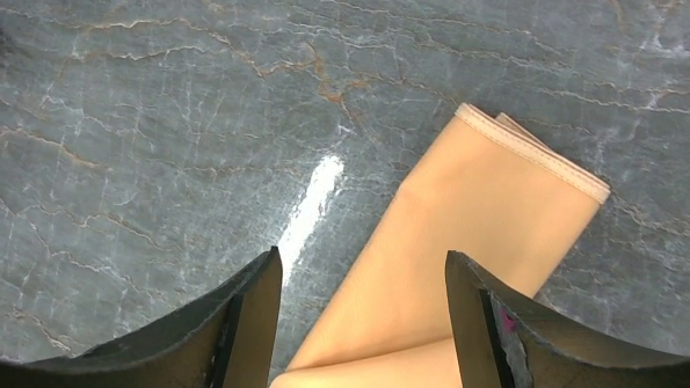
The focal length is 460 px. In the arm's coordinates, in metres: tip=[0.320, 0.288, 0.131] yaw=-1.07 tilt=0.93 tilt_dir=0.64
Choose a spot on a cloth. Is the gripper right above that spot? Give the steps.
Cloth: at (369, 385)
Where the gripper would land: (399, 247)
Gap right in the picture ≈ -0.016 m
Gap up in the picture ≈ -0.073 m
Picture right, in the arm's axes = (cos(yaw), sin(yaw)) = (cos(-1.07), sin(-1.07)) = (0.480, -0.877)
Picture up, in the arm's axes = (-sin(yaw), cos(yaw)) = (0.877, 0.480)
Move = gap right · picture right + gap up · picture up = -0.016 · (0.480, -0.877) + (-0.073) · (0.877, 0.480) = (-0.072, -0.021) m
New position = tip + move = (0.320, 0.288) + (-0.072, -0.021) = (0.248, 0.267) m
Distance to move = √((-0.072)² + (-0.021)²) = 0.075 m
Lined up (within 0.02 m)? 0.075 ≥ 0.02, so no
